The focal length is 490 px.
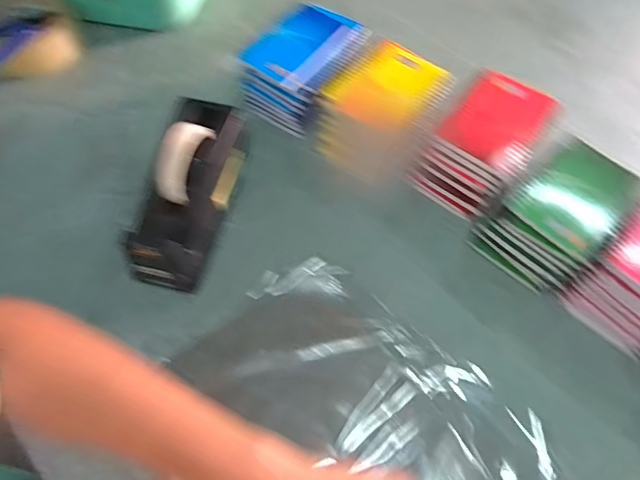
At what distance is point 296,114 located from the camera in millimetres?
625

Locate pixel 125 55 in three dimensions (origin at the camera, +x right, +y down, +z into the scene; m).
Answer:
(-0.295, -0.282, 0.730)

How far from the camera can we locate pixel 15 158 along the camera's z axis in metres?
0.669

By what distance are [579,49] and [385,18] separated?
309mm

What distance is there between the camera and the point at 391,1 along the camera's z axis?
2.648 ft

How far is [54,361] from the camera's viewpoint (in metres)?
0.287

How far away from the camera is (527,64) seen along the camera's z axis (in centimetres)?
75.1

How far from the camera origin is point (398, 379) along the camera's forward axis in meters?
0.531

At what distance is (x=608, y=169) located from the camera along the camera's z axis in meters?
0.536

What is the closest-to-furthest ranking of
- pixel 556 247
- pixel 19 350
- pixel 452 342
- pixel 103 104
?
pixel 19 350 < pixel 556 247 < pixel 452 342 < pixel 103 104

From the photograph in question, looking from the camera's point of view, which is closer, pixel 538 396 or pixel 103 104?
pixel 538 396

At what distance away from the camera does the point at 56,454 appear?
19.15 inches

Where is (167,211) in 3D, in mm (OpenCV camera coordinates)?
(-162, -31, 523)

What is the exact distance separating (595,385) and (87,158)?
66.6 cm

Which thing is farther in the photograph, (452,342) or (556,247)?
(452,342)

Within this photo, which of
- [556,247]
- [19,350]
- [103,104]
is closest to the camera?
[19,350]

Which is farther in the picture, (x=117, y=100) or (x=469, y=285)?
(x=117, y=100)

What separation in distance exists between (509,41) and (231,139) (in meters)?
0.498

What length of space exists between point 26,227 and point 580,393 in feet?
2.216

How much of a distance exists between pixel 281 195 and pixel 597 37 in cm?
57.9

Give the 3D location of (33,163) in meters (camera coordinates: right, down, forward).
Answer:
(-0.386, -0.105, 0.658)

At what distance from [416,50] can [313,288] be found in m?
0.435

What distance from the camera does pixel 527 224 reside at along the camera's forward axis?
1.726ft
